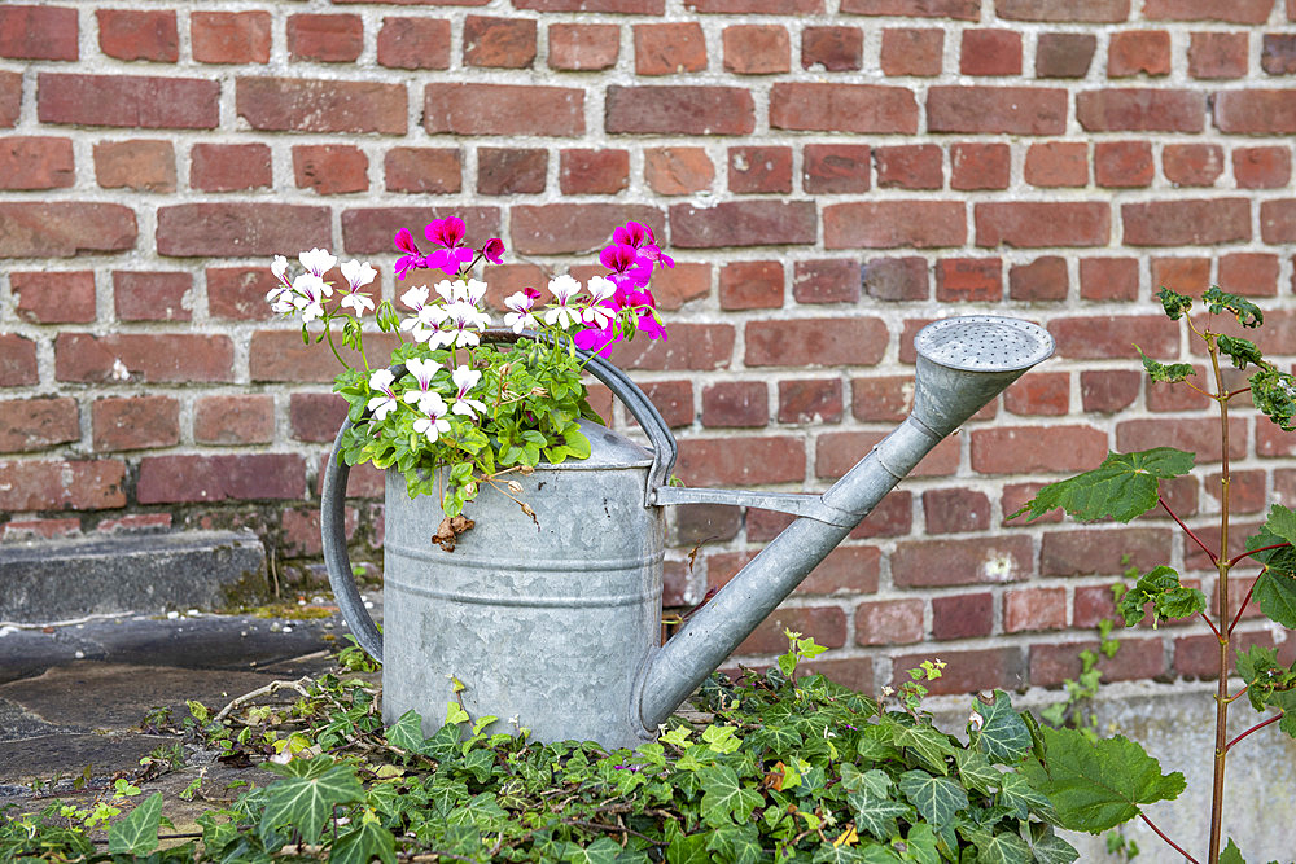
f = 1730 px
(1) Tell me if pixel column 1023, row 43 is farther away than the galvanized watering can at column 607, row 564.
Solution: Yes.
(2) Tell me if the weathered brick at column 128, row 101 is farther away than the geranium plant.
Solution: Yes.
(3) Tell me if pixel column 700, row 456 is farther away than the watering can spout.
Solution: Yes.
